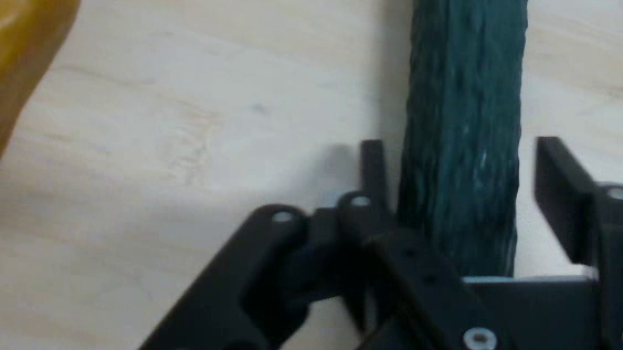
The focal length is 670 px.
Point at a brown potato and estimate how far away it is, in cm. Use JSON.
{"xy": [28, 21], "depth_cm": 15.8}
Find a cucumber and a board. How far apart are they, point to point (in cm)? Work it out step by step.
Cucumber: pixel (476, 0), depth: about 18.2 cm
Board: pixel (221, 54), depth: about 20.7 cm
Offset in the image plane: about 7.5 cm
Depth offset = 20.7 - 18.2 = 2.5 cm
Straight-line distance = sqrt(offset in the image plane^2 + depth offset^2) = sqrt(7.5^2 + 2.5^2) = 7.9 cm
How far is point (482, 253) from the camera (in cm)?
17.2
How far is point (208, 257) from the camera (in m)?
0.188
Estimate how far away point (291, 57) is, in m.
0.212
